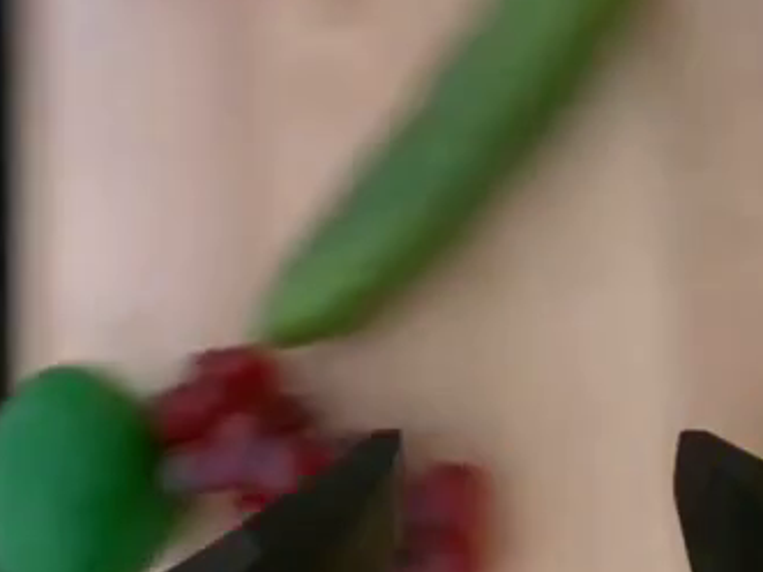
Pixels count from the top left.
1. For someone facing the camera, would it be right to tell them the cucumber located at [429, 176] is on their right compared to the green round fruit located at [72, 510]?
no
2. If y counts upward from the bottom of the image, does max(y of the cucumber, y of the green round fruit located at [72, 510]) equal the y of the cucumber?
yes
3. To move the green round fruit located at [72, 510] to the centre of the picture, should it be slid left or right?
right
